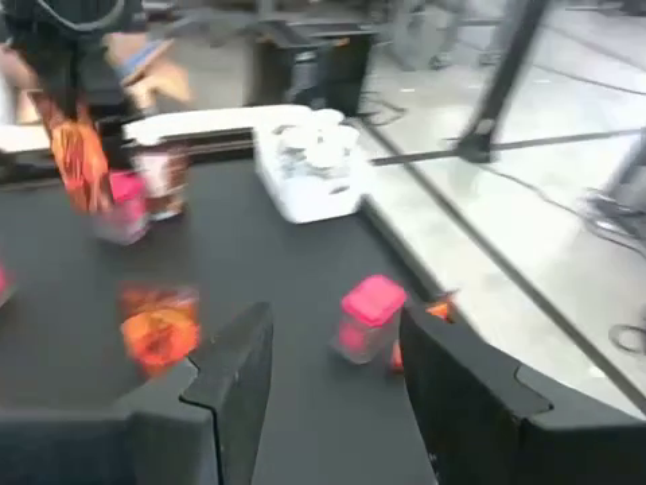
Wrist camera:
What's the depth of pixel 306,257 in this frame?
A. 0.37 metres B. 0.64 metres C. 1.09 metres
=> B
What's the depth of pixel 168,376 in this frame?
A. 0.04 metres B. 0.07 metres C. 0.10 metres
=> B
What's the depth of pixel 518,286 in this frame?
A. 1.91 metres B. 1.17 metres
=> A
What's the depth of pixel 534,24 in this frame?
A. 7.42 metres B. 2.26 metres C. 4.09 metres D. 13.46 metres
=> B
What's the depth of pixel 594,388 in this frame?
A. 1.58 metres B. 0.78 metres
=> A
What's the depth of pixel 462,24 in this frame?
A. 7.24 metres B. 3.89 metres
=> B
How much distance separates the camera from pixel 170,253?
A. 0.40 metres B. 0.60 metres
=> B
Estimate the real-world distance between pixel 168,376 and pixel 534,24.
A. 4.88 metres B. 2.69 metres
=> B
